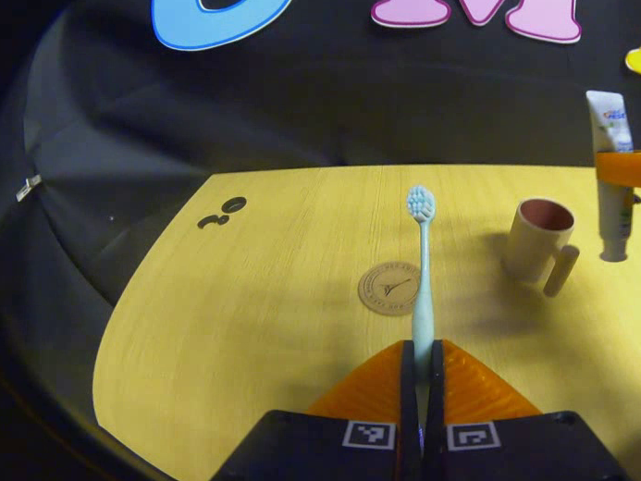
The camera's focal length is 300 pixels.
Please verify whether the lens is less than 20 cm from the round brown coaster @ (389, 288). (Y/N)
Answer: N.
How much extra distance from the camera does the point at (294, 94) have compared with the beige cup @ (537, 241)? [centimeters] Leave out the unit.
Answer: 20.9
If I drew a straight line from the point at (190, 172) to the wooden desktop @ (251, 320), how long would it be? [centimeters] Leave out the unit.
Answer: 45.9
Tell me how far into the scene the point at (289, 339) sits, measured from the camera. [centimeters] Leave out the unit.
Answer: 32.7
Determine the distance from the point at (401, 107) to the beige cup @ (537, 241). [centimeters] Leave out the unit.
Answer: 35.8
